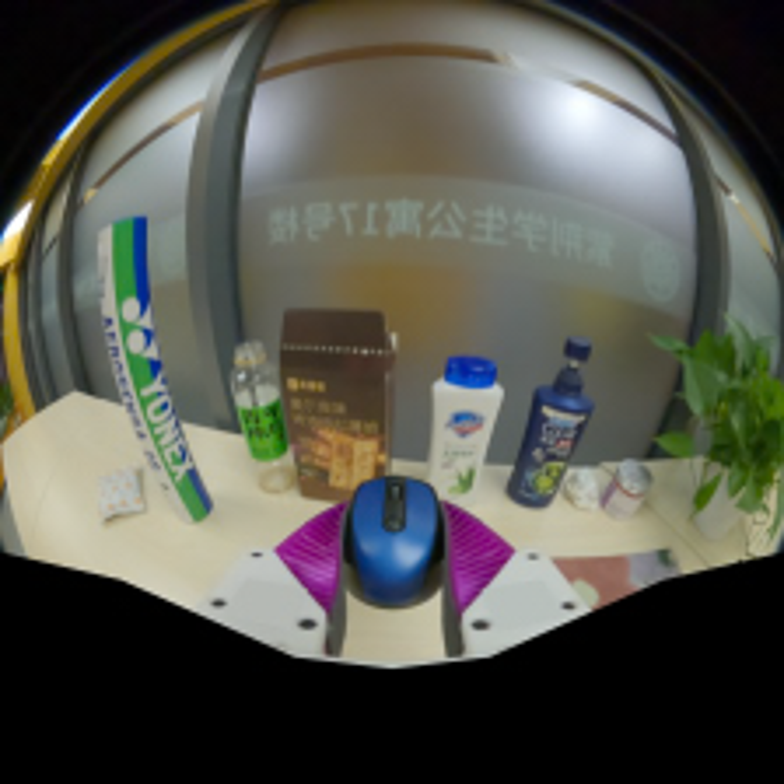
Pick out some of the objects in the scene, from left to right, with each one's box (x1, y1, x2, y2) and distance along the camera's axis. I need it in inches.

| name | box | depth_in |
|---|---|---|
| clear plastic bottle | [231, 340, 294, 494] | 13.4 |
| brown cardboard box | [280, 308, 396, 500] | 12.0 |
| white bottle with blue cap | [427, 357, 504, 508] | 12.4 |
| dark blue pump bottle | [508, 336, 595, 508] | 12.4 |
| small white packet | [564, 469, 598, 511] | 14.8 |

